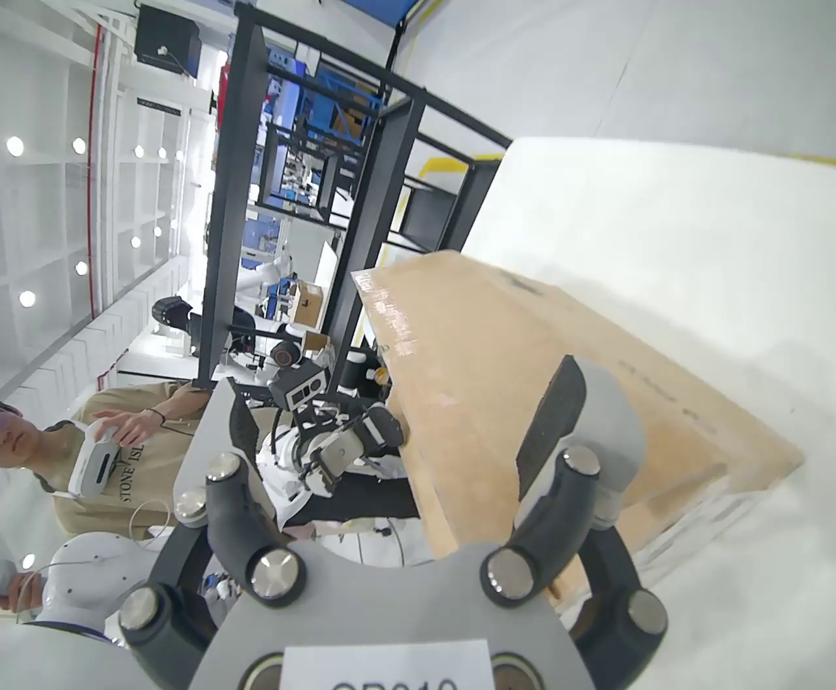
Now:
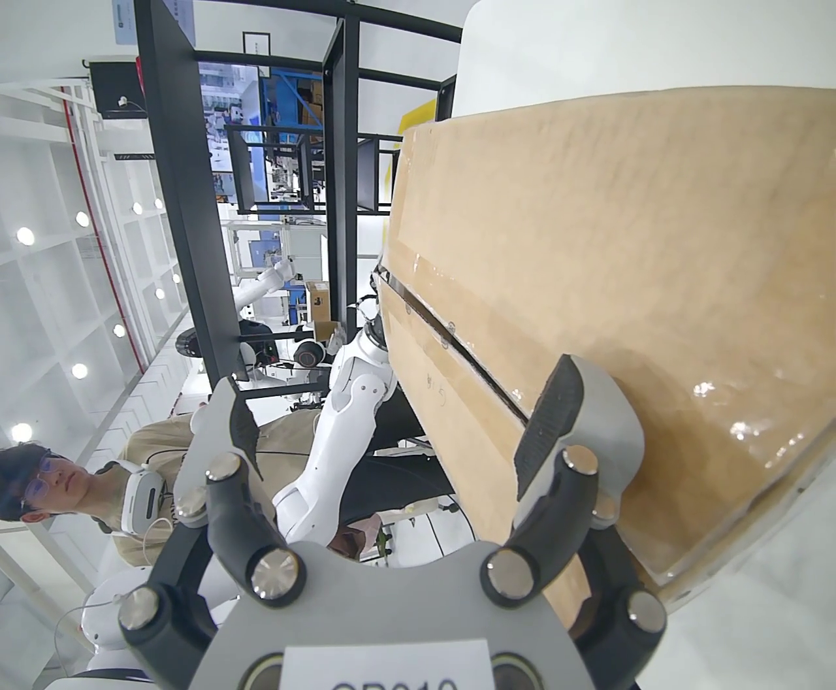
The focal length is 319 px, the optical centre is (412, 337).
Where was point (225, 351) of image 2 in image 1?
[217, 338]
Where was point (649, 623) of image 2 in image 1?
on the gripper
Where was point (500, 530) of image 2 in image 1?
hidden
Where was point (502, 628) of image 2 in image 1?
on the gripper
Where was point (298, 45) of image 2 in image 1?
hidden
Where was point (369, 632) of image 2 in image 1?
on the gripper
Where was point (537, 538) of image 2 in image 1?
on the gripper
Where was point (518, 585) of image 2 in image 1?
on the gripper
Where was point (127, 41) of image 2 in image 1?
out of view
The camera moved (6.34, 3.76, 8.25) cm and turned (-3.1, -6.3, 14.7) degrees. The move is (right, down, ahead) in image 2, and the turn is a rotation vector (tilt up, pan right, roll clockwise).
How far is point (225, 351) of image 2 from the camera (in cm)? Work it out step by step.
Match in image 1: (217, 338)
Lens distortion: small
Without the rotation = (217, 338) rotated by (3.1, 6.3, -14.7) degrees = (266, 364)
Disparity in x = 266 − 225 = 41 px
Pixels from centre = 266 − 412 = -146 px
Depth = (focal length × move right − pixels from centre × move ahead) / disparity = (319 × 6.34 − (-146) × 8.25) / 41 = (2022.46 − (-1204.5)) / 41 = 3226.96 / 41 = 78.7 cm
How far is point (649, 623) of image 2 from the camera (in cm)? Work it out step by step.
Match in image 1: it moves with the camera, so can't triangulate
Estimated depth ≈ 5.6 cm
